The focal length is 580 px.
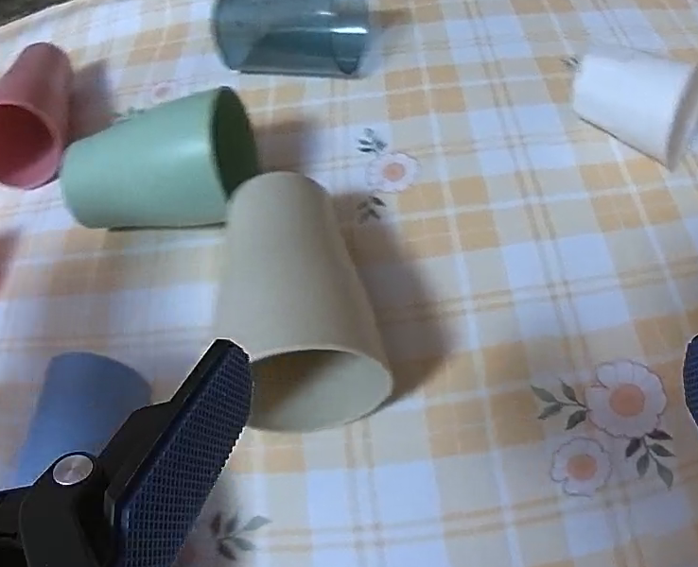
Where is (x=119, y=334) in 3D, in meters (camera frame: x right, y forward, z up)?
(-0.126, 0.303, -0.031)

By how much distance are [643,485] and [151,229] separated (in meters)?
0.294

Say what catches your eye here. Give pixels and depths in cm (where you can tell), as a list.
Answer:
- blue cup (80, 416)
- checked tablecloth (520, 283): 28.1 cm

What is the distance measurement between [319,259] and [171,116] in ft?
0.386

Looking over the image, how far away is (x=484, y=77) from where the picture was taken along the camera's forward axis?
1.188 ft

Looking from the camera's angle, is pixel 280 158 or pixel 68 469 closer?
pixel 68 469

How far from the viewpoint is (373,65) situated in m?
0.385

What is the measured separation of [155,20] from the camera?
45.5 centimetres

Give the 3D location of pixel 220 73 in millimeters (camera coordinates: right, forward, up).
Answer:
(-99, 405, 150)

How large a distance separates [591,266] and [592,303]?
0.071 ft

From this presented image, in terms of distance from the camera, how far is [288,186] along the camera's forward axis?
269mm

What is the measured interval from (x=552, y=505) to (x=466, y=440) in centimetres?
4.7

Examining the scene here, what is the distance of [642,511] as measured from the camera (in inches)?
8.43

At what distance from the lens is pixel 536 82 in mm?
354

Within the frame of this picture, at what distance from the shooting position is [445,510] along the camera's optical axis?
0.233 meters

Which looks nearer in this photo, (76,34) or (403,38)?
(403,38)

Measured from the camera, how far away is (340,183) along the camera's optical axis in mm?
333

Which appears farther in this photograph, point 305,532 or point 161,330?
point 161,330
